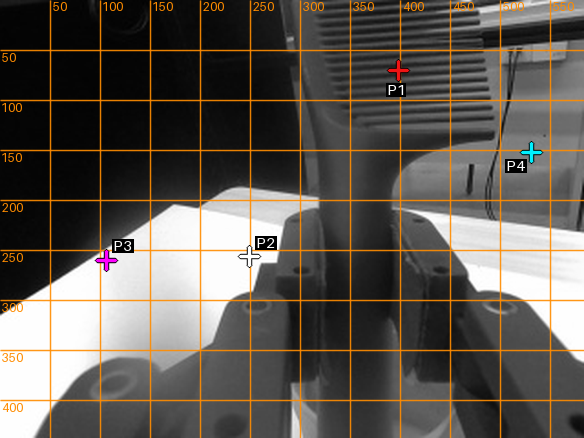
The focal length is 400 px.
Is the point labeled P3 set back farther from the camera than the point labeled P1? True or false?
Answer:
True
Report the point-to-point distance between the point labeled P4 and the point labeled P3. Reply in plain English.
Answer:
The estimated distance from the point labeled P3 to the point labeled P4 is 1305 mm.
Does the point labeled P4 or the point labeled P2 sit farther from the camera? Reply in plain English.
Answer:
Of the two, the point labeled P4 and the point labeled P2, the farther is the point labeled P4.
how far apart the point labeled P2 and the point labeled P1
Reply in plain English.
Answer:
Taking depth into account, the point labeled P2 and the point labeled P1 are 325 mm apart.
